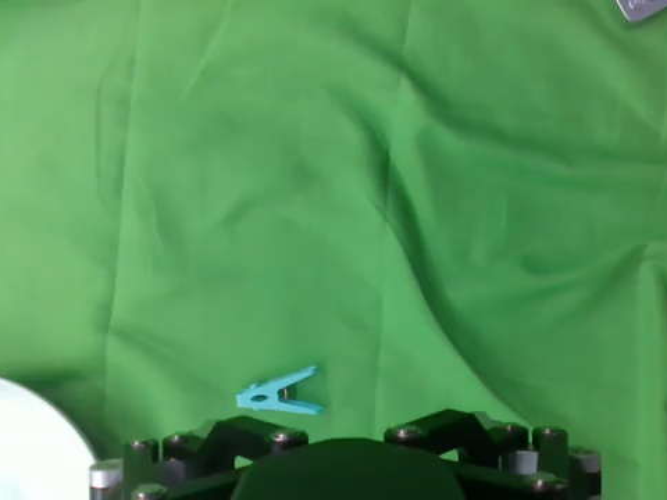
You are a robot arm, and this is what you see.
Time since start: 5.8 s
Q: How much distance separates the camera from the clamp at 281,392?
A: approximately 16.6 inches
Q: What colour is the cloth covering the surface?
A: The cloth is green.
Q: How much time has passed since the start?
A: 5.8 s
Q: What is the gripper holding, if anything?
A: The gripper isn't holding anything.
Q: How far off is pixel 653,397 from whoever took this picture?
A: approximately 16.5 inches
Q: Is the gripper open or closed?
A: It is open.
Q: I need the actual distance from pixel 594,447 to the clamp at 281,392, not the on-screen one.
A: approximately 8.5 inches
